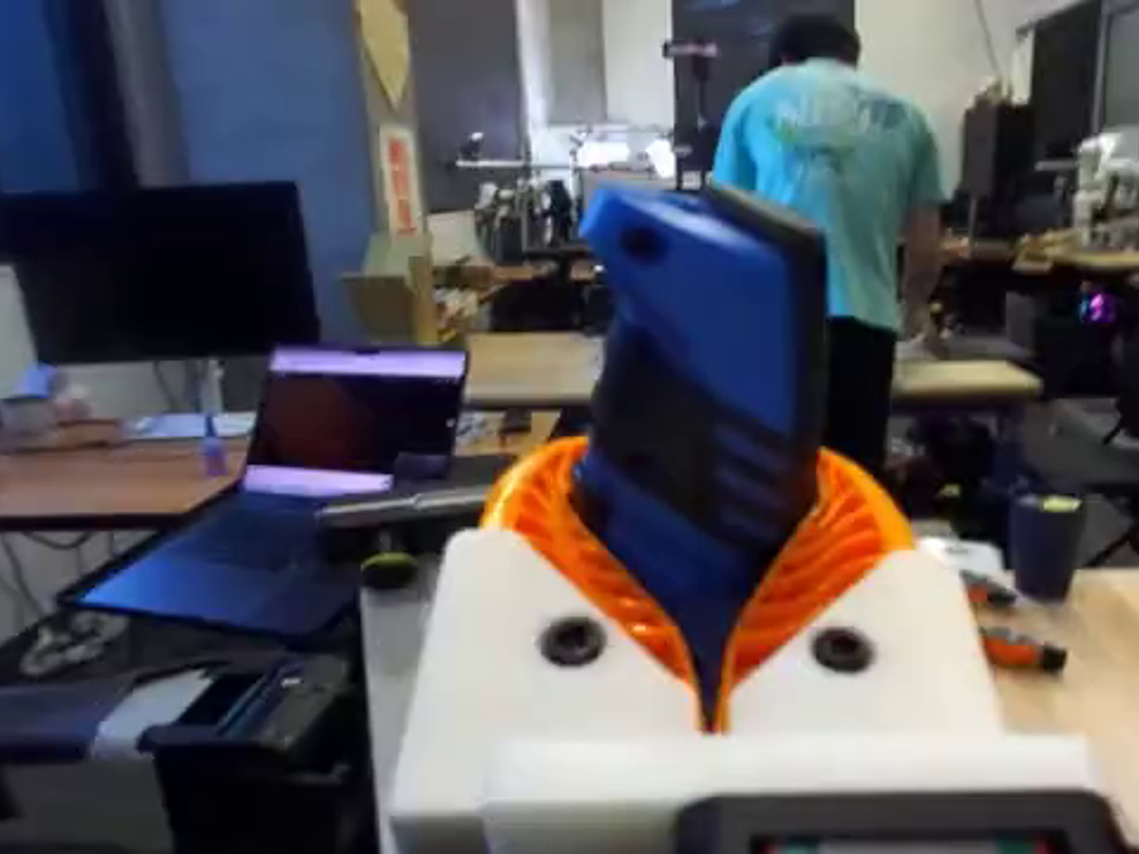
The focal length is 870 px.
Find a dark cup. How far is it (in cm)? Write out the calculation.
Pixel: (1045, 513)
Opposite edges: (1046, 494), (1046, 601)
Size in the image = 601 − 494 = 107 px
Actual size ≈ 10.7 cm
Depth = focal length × actual size / size in the image = 870 × 10.7 / 107 = 87.0 cm
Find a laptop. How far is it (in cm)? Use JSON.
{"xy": [359, 411], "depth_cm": 106.2}
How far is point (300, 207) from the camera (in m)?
1.615
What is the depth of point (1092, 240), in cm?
548.6
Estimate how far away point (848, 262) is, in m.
1.740
